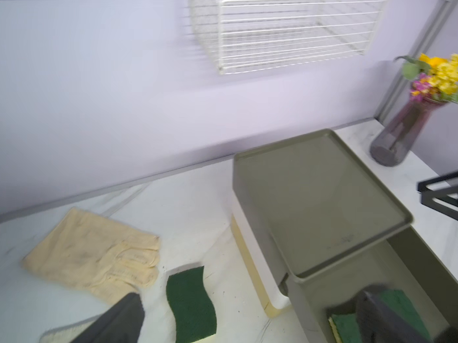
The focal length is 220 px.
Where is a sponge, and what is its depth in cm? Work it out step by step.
Pixel: (186, 295)
Edge pixels: (171, 309), (212, 303)
Size in pixels = √((212 − 171)² + (309 − 303)²) = 41 px
Actual size ≈ 6.9 cm
Depth = focal length × actual size / size in pixels = 220 × 6.9 / 41 = 37.0 cm
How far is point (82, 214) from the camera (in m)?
0.493
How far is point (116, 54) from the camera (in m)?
0.384
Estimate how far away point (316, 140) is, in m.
0.397
